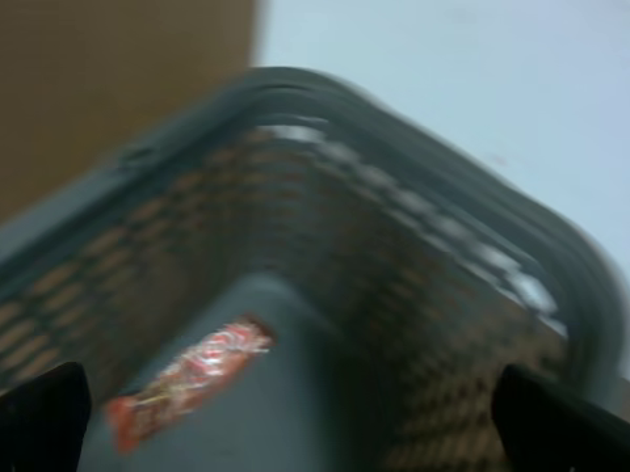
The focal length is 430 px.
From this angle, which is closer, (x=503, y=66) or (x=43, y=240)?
(x=43, y=240)

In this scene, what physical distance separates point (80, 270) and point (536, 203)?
0.988 ft

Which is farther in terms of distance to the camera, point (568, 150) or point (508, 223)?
point (568, 150)

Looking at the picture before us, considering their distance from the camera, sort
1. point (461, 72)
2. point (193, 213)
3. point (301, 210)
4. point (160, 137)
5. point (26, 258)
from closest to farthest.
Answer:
point (26, 258)
point (160, 137)
point (193, 213)
point (301, 210)
point (461, 72)

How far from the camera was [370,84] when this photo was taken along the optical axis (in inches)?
20.65

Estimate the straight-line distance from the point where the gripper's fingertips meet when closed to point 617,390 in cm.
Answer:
21.4

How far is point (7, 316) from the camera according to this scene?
249mm

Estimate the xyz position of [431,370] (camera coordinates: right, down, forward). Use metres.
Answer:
(0.105, 0.122, 0.394)

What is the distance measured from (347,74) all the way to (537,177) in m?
0.252

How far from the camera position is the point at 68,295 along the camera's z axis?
0.280m

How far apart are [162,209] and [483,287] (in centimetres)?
24.2

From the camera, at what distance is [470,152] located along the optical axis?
499 millimetres

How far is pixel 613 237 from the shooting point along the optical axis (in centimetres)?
45.9

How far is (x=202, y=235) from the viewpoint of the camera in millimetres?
375

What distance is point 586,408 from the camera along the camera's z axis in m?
0.074

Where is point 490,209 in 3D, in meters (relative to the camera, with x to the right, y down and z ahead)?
(0.115, -0.018, 0.288)

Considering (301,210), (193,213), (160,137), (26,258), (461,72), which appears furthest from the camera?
(461,72)

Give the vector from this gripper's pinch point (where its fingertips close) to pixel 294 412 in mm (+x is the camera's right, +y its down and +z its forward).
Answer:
(-14, 139, 321)

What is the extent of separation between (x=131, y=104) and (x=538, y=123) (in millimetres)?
421

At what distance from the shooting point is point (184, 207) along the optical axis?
0.325 meters

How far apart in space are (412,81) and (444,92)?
0.038 metres

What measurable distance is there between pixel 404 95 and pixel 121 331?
398 mm

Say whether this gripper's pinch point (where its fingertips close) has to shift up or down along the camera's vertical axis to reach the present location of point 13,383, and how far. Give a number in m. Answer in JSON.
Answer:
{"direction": "down", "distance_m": 0.072}

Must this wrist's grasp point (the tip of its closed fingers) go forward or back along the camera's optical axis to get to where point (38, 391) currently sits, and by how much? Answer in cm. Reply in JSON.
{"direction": "back", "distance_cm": 1.7}

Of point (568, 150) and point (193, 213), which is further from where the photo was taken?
point (568, 150)

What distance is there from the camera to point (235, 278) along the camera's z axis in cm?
47.7

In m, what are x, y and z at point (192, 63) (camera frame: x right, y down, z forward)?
(-0.144, -0.201, 0.488)
